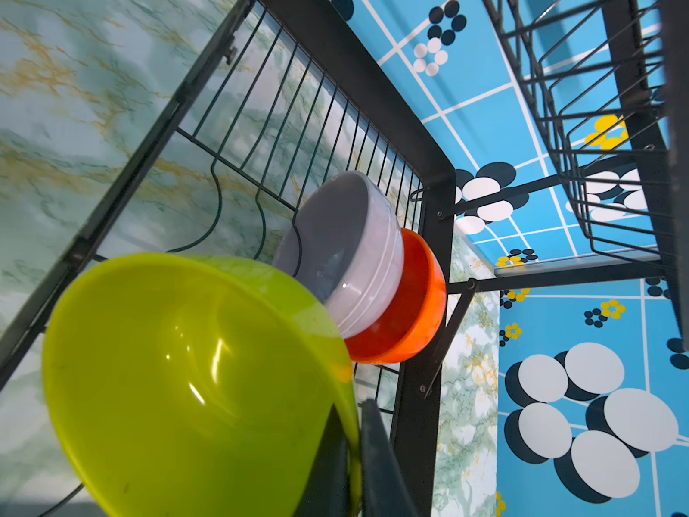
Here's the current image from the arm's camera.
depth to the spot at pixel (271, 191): 10.1 inches.
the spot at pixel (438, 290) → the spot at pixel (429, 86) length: 10.1 inches.
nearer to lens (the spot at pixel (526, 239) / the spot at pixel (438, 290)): The spot at pixel (438, 290).
